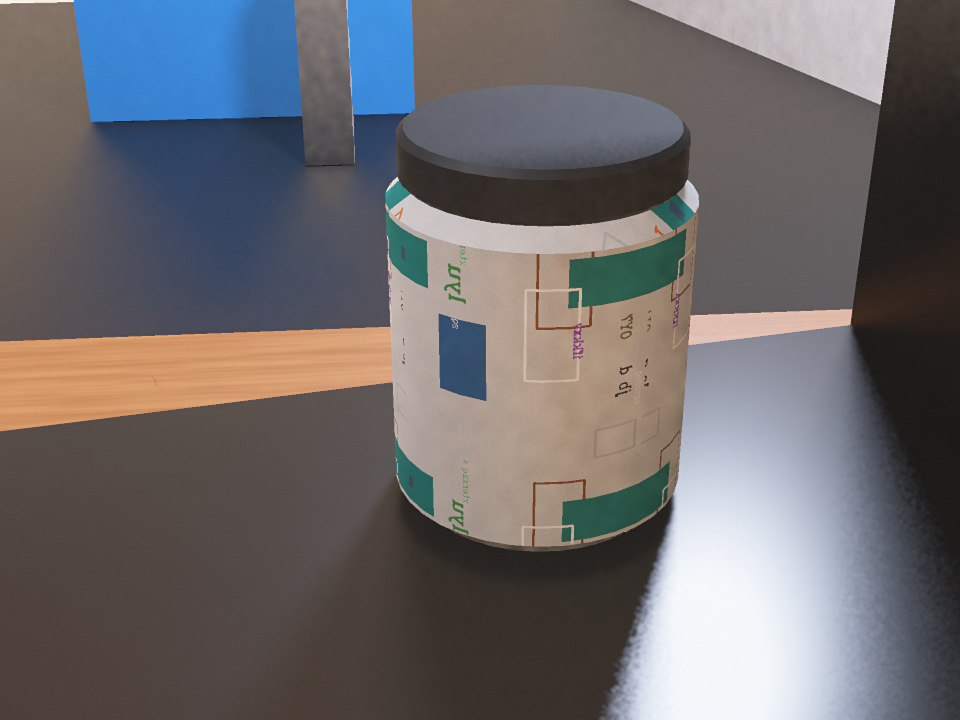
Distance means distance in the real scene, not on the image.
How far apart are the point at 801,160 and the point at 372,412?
9.047ft

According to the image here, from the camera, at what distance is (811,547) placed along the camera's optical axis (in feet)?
1.229

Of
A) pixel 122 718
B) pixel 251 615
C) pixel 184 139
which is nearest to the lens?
pixel 122 718

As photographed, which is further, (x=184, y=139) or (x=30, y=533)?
(x=184, y=139)

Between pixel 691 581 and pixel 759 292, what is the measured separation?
2088 mm

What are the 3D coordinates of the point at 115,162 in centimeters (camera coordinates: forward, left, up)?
(305.8, 84.9, 46.0)

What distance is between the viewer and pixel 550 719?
313 millimetres

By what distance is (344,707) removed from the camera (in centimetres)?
31.7

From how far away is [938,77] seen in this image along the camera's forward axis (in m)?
0.428

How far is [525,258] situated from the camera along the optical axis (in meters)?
0.326

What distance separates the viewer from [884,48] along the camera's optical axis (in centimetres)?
338.5

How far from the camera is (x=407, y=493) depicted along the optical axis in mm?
386

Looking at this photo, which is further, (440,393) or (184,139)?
(184,139)

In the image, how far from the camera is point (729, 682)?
12.77 inches

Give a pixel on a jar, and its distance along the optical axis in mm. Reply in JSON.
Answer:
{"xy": [540, 311], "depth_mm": 332}

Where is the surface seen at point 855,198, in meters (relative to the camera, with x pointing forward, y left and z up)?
(2.821, -0.807, 0.347)

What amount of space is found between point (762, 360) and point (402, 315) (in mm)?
172

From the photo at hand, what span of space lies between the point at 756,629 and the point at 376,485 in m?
0.125
